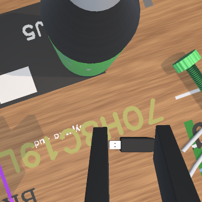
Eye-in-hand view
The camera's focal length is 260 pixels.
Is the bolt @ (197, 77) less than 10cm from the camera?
Nope.
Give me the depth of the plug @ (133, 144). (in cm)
Close to 26.9cm.
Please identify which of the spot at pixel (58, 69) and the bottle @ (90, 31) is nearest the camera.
It's the bottle @ (90, 31).
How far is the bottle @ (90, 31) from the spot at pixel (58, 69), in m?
About 0.148m, straight-line.
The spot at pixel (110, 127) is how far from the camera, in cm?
Around 27.8cm.
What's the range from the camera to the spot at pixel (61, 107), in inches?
It's 10.8in away.
